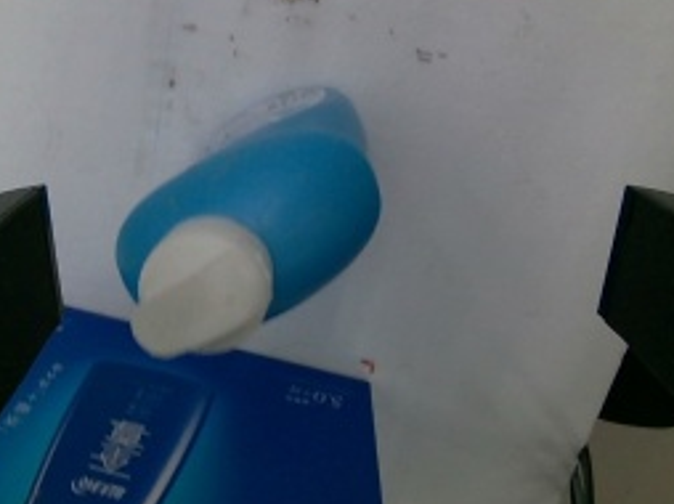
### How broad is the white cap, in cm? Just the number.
3.2

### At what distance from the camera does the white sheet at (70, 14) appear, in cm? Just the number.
31.3

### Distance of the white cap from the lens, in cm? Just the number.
13.5

